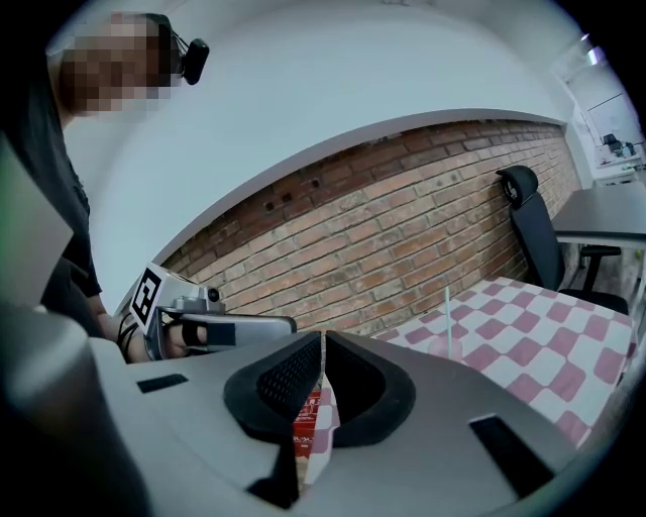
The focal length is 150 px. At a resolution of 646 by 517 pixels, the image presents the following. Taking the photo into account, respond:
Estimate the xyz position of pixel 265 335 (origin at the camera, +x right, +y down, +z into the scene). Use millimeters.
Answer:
(-48, 67, 116)

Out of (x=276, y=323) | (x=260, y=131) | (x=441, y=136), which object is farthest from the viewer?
(x=441, y=136)

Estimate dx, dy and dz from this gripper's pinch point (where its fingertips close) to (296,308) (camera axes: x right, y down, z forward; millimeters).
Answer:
(-99, 154, 475)

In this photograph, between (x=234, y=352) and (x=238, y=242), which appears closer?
(x=234, y=352)

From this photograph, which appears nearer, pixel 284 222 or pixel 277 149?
pixel 277 149

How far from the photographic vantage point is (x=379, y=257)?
0.529m

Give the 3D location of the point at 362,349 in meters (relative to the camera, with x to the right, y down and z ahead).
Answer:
(0.023, 0.053, 0.077)

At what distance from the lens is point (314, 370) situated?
9.5 cm

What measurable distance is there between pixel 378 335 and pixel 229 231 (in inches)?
29.37

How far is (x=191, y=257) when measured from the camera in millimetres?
634

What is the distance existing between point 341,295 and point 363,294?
83 millimetres

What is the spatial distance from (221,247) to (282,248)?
11.65 inches

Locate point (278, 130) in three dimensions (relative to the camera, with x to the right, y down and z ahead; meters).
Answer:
(-0.140, -0.392, 0.386)

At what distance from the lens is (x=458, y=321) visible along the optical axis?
1.253ft

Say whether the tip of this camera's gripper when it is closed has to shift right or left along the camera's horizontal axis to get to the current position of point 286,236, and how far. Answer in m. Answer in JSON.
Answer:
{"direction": "left", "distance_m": 0.132}

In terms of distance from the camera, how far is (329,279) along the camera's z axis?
0.556 m

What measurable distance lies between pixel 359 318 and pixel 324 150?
60.6cm

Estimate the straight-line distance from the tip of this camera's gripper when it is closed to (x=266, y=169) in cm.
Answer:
46.4

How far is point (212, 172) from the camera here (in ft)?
1.375

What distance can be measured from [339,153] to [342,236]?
31.9 centimetres

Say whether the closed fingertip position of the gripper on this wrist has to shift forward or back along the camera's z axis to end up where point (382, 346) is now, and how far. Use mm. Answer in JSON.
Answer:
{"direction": "back", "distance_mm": 28}

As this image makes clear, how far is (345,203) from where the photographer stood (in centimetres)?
52.9

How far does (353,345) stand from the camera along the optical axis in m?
0.083

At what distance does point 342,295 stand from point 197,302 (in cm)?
47.9

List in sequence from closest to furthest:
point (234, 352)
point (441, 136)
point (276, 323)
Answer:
1. point (234, 352)
2. point (276, 323)
3. point (441, 136)

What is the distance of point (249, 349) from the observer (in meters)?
0.071

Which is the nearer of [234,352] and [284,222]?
[234,352]
